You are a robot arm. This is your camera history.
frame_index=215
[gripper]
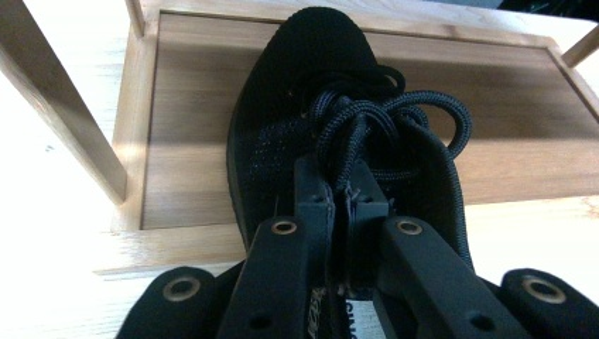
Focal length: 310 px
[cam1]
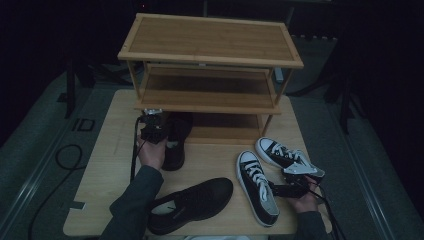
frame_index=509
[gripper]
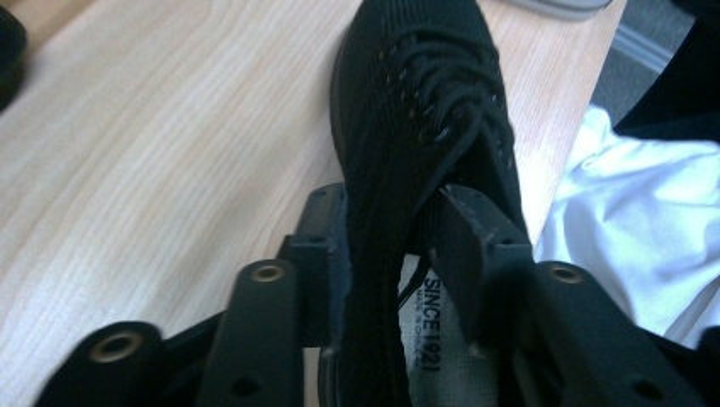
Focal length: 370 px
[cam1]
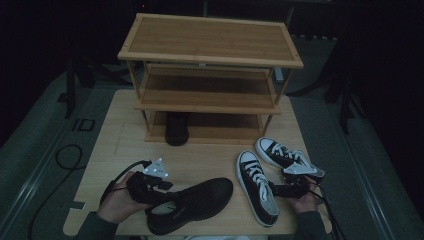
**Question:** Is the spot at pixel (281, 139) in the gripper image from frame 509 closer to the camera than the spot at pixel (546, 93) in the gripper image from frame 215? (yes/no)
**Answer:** Yes.

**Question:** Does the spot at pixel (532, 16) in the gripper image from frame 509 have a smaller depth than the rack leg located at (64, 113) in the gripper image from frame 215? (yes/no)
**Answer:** No.

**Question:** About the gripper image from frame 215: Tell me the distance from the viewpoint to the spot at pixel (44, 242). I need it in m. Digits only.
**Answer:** 0.162

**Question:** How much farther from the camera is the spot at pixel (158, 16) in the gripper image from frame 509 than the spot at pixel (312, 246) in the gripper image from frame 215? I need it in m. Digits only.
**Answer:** 0.155

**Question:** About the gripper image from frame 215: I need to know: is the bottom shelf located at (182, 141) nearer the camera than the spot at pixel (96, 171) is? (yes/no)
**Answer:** No.

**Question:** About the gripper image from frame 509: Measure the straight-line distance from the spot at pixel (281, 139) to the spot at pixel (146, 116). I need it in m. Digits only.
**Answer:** 0.079

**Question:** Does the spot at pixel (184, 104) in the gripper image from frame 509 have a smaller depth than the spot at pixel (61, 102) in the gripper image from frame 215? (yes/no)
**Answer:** No.

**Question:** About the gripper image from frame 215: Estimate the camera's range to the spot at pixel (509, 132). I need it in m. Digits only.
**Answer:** 0.280

